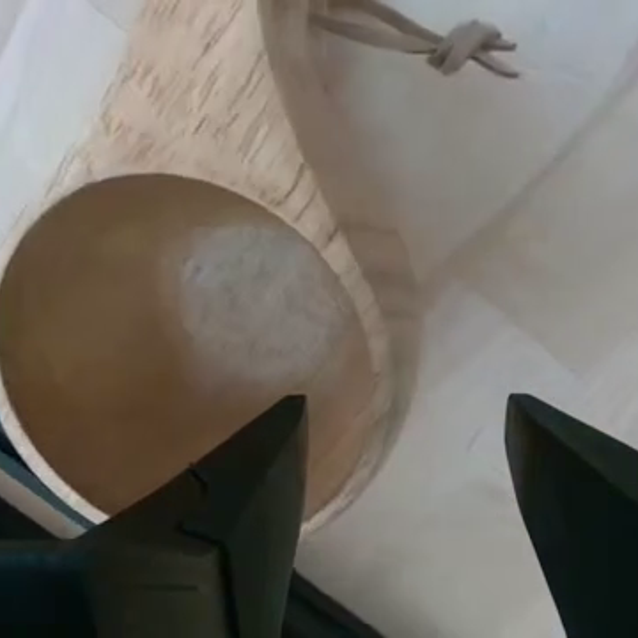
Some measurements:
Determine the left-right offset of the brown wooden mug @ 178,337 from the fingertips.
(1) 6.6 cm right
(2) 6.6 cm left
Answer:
(2)
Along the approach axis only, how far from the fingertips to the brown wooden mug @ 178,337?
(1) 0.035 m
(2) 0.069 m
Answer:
(2)
